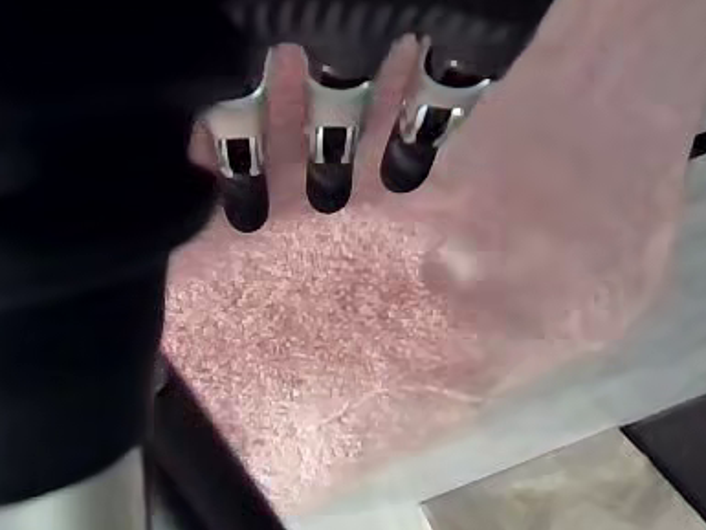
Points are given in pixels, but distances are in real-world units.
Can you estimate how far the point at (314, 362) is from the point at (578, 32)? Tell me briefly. 6.2 inches or so.
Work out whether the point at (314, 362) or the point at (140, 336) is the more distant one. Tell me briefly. Probably the point at (314, 362).
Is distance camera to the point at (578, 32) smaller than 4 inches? No
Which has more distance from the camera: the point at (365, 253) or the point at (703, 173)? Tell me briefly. The point at (703, 173) is more distant.
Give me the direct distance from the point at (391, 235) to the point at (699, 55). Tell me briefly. Just about 5.3 inches.
